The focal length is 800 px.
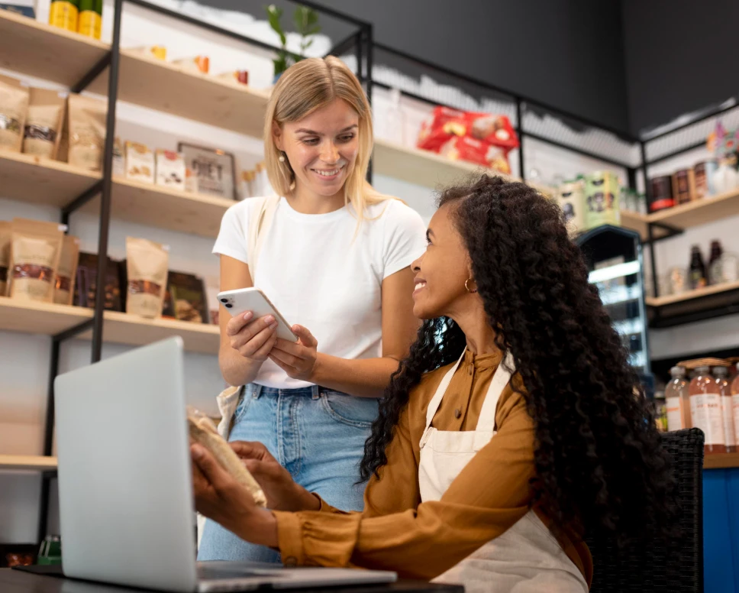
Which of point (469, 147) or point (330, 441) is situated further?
point (469, 147)

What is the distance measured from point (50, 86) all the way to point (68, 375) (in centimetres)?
238

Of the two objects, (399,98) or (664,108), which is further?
(664,108)

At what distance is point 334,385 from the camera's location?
1.48 metres

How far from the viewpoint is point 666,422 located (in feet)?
8.01

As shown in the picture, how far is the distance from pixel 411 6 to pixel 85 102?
7.19 ft

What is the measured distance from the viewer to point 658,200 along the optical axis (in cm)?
450

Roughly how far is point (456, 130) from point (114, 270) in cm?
180

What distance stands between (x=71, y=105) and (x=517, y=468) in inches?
86.1

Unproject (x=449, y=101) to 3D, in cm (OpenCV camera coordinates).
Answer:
(43, -105, 430)

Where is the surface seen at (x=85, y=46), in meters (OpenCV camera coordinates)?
(-0.97, -0.85, 2.71)

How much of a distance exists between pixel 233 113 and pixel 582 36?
281 cm

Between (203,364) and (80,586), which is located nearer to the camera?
(80,586)

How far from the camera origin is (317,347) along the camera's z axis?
5.09 feet

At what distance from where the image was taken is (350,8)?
13.1ft

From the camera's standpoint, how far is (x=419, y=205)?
13.0 feet

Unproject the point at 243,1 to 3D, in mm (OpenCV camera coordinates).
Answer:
(-564, -1318, 3559)

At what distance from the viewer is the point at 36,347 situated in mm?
2797

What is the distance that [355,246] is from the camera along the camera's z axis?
1.64 meters

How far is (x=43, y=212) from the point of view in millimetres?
2863

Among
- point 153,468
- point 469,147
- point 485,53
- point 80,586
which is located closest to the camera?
point 153,468

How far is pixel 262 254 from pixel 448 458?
66cm

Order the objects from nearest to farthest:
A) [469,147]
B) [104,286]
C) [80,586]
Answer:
[80,586] < [104,286] < [469,147]
